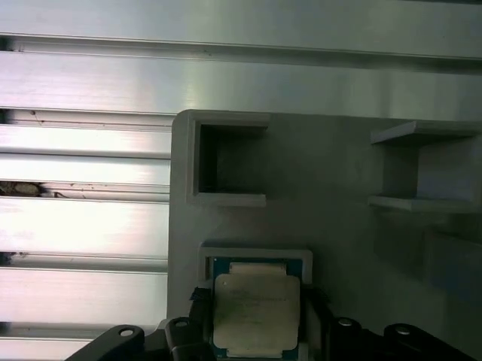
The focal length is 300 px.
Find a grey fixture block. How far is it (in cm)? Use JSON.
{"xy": [432, 174], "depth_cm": 14.9}
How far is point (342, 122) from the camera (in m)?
0.160
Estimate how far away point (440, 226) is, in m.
0.163
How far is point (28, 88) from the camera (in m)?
0.161
